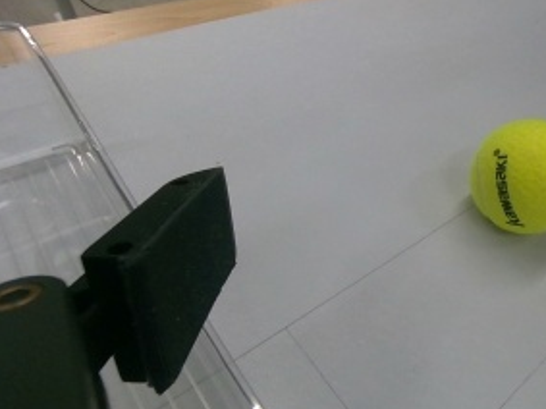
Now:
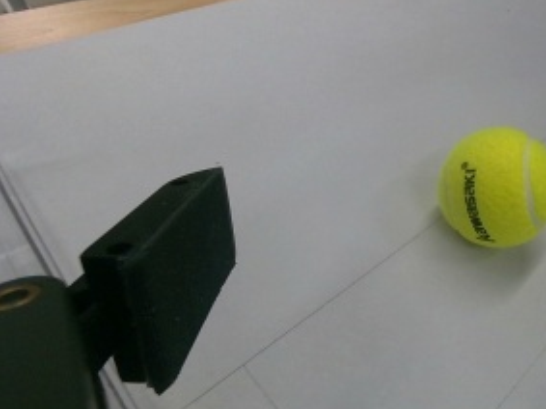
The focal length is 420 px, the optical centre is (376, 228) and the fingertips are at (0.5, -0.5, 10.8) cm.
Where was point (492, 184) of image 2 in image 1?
[523, 169]
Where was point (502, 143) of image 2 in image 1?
[533, 132]
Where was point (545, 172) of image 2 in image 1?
out of view
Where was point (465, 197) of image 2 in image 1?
[497, 182]
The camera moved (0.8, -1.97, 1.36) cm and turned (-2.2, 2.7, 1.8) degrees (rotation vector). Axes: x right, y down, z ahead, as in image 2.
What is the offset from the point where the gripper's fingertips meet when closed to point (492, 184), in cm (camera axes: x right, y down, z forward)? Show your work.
In image 1: (523, 169)
Lens distortion: small
Corrected for the turn = (523, 169) rotated by (2.2, -2.7, -1.8) degrees = (500, 149)
Shift in y = 149 − 184 = -35 px
Pixels from centre = 149 − 228 = -79 px
Depth = (focal length × move down − pixels from centre × move ahead) ÷ shift = (420 × (-1.97) − (-79) × 1.36) ÷ (-35) = (-827.4 − (-107.44)) ÷ (-35) = -719.96 ÷ (-35) = 20.6 cm
Right of the camera = (x − centre x) × depth ÷ focal length = (492 − 376) × 20.6 ÷ 420 = 5.7 cm
Down from the camera = (y − centre y) × depth ÷ focal length = (184 − 228) × 20.6 ÷ 420 = -2.2 cm
Offset = (right, down, depth) − fingertips = (5.7, -2.2, 20.6) − (0.5, -0.5, 10.8) = (5.2, -1.7, 9.8) cm
Would the fingertips close on that exact spot? no
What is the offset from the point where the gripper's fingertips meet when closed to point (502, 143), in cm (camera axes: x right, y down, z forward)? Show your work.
In image 1: (533, 132)
Lens distortion: small
Corrected for the turn = (533, 132) rotated by (2.2, -2.7, -1.8) degrees = (509, 112)
Shift in y = 112 − 143 = -31 px
Pixels from centre = 112 − 228 = -116 px
Depth = (focal length × move down − pixels from centre × move ahead) ÷ shift = (420 × (-1.97) − (-116) × 1.36) ÷ (-31) = (-827.4 − (-157.76)) ÷ (-31) = -669.64 ÷ (-31) = 21.6 cm
Right of the camera = (x − centre x) × depth ÷ focal length = (502 − 376) × 21.6 ÷ 420 = 6.5 cm
Down from the camera = (y − centre y) × depth ÷ focal length = (143 − 228) × 21.6 ÷ 420 = -4.4 cm
Offset = (right, down, depth) − fingertips = (6.5, -4.4, 21.6) − (0.5, -0.5, 10.8) = (6.0, -3.9, 10.8) cm
Would the fingertips close on that exact spot? no
